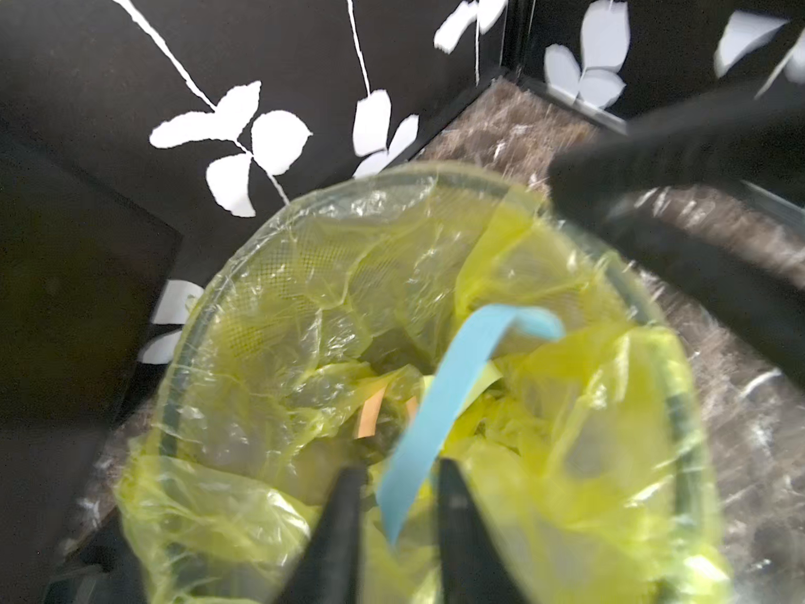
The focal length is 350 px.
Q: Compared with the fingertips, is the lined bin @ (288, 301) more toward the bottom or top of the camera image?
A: The lined bin @ (288, 301) is closer to the top edge than the fingertips.
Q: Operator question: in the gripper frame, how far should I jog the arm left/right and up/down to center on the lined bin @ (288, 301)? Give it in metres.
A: Aligning the claw with the lined bin @ (288, 301) in the gripper's frame takes 0.069 metres left and 0.032 metres down.
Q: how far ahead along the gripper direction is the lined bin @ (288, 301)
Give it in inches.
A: 5.7 inches forward.
